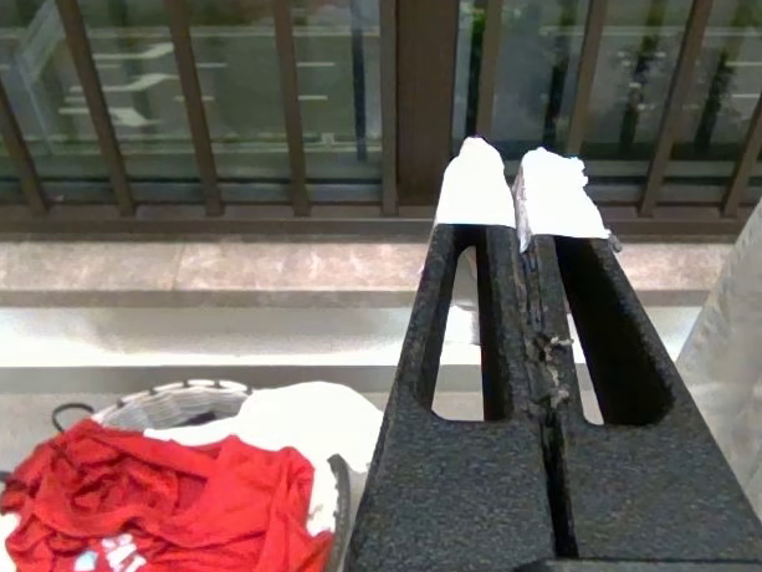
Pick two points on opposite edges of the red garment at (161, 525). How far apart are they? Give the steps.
Real size ≈ 29.1 cm
Edges: (19, 524), (304, 527)
Apparent size = √((304 - 19)² + (527 - 524)²) = 285 px
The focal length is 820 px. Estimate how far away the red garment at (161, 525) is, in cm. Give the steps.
Distance = focal length × real size / apparent size = 820 × 29.1 / 285 = 83.7 cm
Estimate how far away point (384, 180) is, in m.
1.153
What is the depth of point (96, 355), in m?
1.281
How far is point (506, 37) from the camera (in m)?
1.027
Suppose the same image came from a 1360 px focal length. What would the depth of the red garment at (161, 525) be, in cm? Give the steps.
Distance = focal length × real size / apparent size = 1360 × 29.1 / 285 = 138.9 cm
